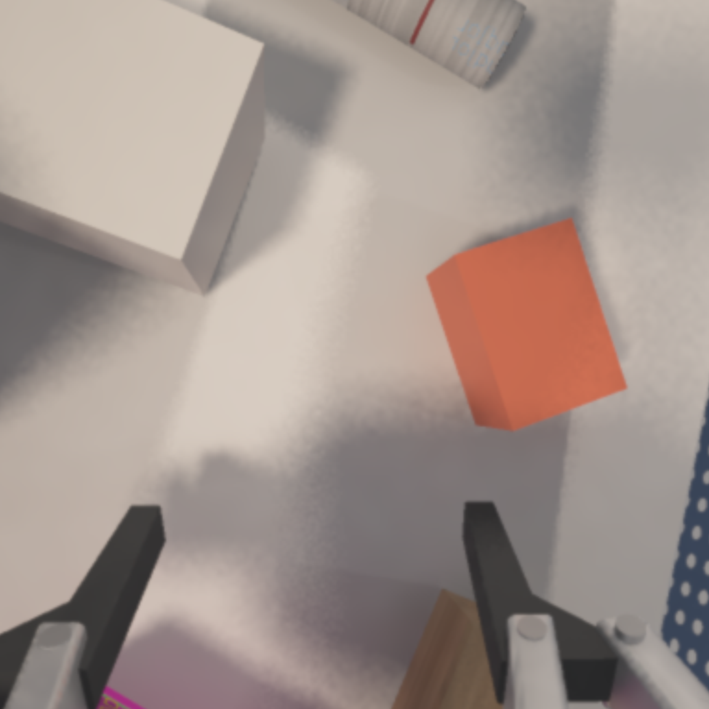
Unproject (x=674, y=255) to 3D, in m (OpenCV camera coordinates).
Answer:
(0.087, -0.027, 0.183)

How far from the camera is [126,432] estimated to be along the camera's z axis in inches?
6.40

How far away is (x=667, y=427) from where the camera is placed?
180 millimetres

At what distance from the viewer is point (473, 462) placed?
6.79 inches

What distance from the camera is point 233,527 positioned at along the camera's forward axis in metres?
0.164

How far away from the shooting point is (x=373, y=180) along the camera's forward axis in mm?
174

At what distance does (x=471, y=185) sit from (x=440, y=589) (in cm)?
10.3

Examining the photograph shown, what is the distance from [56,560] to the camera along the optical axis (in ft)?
0.522

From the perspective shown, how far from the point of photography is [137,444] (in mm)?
163

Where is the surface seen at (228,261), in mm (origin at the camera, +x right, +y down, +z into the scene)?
(-30, -22, 168)

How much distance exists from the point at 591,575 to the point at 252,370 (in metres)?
0.102

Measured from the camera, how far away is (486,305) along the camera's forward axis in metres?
0.147

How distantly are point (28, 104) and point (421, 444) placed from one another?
109 mm
